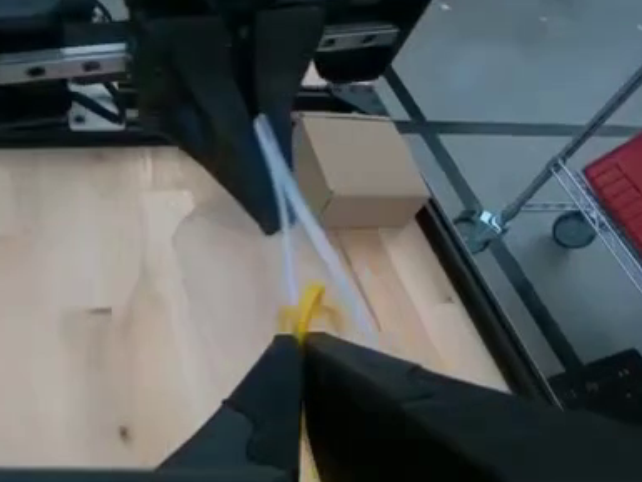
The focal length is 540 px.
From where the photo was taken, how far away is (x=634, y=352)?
31.35 inches

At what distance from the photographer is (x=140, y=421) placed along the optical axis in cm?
34.8

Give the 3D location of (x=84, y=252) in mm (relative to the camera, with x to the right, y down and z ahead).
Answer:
(-188, 9, 409)

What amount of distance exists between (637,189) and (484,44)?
60.48 inches

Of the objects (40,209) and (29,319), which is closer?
(29,319)

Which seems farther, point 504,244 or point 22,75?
point 504,244

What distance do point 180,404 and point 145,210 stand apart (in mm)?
177

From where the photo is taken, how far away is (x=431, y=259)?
1.790 feet

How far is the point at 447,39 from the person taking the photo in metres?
2.54

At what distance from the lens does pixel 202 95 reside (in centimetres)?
19.4

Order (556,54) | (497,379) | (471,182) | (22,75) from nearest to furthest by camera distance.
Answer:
1. (22,75)
2. (497,379)
3. (471,182)
4. (556,54)

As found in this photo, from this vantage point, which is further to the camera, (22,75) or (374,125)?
(374,125)

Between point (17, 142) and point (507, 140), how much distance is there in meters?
2.00

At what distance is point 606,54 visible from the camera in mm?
2989

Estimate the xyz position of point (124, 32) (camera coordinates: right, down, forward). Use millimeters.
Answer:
(-77, -81, 205)

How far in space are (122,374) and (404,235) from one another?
1.006 ft

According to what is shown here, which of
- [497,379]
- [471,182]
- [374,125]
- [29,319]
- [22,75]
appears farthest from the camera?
[471,182]

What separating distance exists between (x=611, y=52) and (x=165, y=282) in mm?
3207

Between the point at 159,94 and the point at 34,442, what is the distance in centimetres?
24.4

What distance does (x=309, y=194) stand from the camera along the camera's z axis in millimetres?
513

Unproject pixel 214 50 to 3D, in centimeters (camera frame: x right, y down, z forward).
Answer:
(-3.9, -6.9, 19.6)

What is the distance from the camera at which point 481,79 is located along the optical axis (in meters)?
2.41

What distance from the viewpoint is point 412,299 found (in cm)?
50.4
